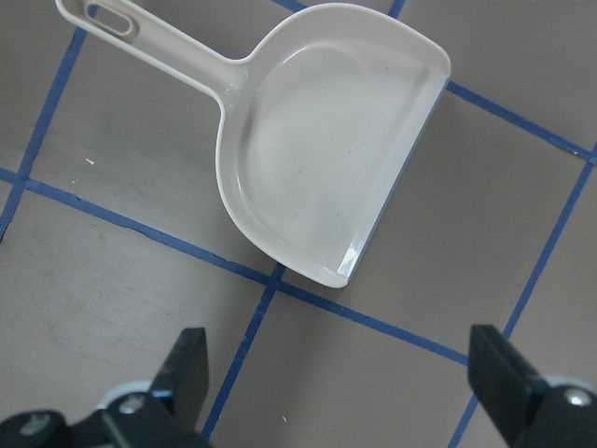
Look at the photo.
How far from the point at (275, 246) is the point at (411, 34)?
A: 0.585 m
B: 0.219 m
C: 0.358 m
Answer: B: 0.219 m
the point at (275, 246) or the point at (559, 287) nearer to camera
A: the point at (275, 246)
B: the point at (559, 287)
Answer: A: the point at (275, 246)
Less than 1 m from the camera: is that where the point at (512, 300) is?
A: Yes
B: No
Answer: A: Yes
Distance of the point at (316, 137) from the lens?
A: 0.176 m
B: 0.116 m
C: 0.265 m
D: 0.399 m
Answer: D: 0.399 m
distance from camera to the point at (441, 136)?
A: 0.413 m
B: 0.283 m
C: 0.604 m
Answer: A: 0.413 m
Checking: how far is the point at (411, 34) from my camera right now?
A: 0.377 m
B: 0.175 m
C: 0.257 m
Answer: A: 0.377 m
